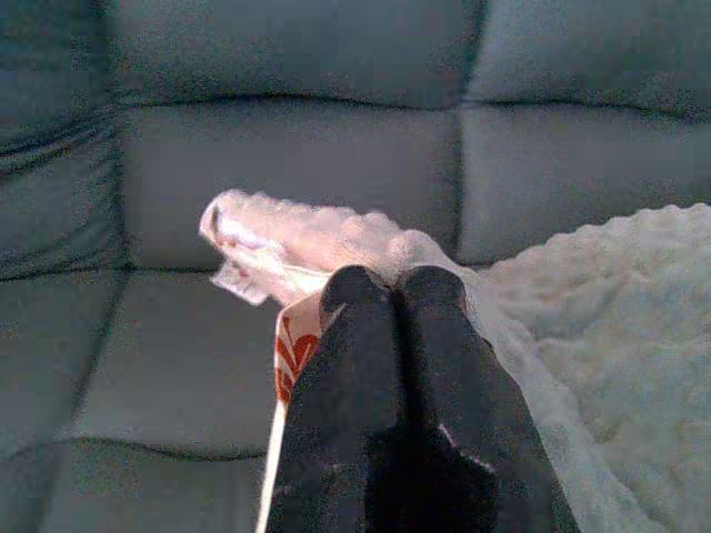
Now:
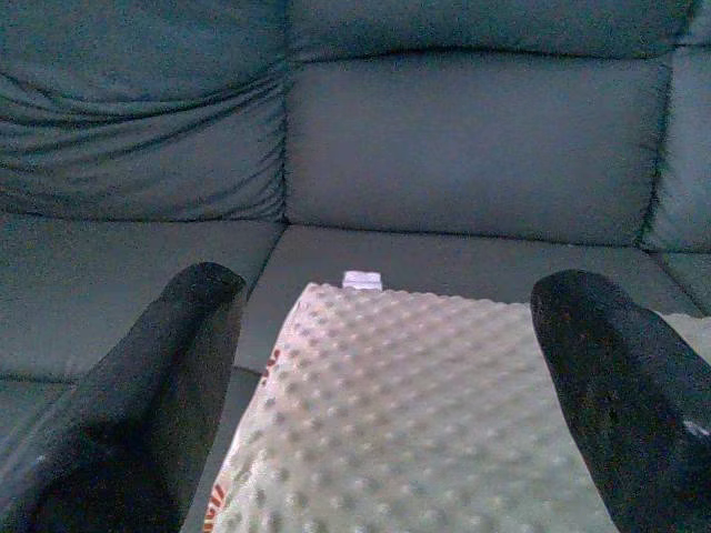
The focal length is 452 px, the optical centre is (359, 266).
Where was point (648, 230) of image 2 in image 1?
[456, 250]
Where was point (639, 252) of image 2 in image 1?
hidden
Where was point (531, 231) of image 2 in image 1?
hidden
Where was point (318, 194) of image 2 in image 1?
[160, 238]
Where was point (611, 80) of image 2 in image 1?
[414, 126]
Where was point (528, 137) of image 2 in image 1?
[352, 176]
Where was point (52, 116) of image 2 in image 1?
out of view
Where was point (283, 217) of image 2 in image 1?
[126, 263]
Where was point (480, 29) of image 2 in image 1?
[302, 82]
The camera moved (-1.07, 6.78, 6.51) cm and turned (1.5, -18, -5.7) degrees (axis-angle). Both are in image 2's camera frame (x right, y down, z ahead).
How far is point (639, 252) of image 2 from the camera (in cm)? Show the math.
Same point in image 1: hidden, so can't triangulate
Estimated depth ≈ 66.2 cm
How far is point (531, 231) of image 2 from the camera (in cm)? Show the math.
Same point in image 1: hidden, so can't triangulate
Estimated depth ≈ 66.7 cm
